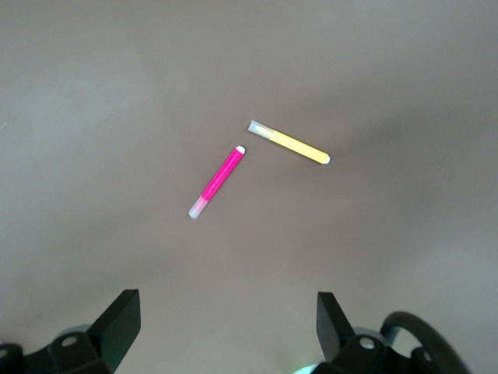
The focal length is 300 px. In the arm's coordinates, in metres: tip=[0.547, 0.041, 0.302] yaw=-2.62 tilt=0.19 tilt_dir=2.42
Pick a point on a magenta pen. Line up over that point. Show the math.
Magenta pen: at (237, 153)
Going straight down, the gripper lands at: (228, 169)
Gap right in the image ~ 0.013 m
Gap up in the image ~ 0.023 m
Image right, in the arm's axes = (cos(yaw), sin(yaw)) = (cos(-2.62), sin(-2.62)) = (-0.867, -0.498)
Image up, in the arm's axes = (-sin(yaw), cos(yaw)) = (0.498, -0.867)
Move = gap right * image right + gap up * image up = 0.013 * (-0.867, -0.498) + 0.023 * (0.498, -0.867) = (0.000, -0.026) m
Target = tip + move = (0.547, 0.041) + (0.000, -0.026) = (0.547, 0.015) m
Length of the move = sqrt(0.000**2 + (-0.026)**2) = 0.026 m
Lined up already (within 0.02 m)? 0.026 >= 0.02, so no
